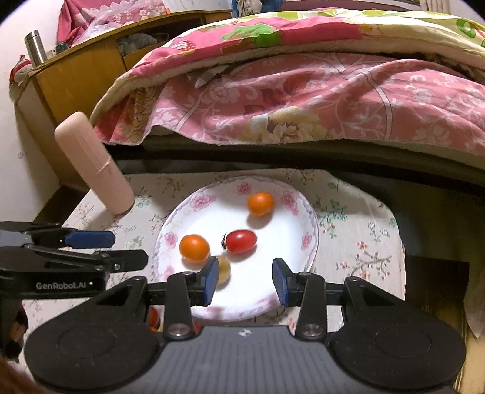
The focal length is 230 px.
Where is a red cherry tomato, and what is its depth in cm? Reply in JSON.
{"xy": [242, 241], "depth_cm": 22.9}
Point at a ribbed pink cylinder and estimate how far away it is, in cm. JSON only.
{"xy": [94, 164], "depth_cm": 27.2}
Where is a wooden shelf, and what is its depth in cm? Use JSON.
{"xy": [76, 76], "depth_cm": 48.7}
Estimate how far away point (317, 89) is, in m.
0.20
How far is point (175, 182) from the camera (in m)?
0.35
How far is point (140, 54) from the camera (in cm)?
67.8
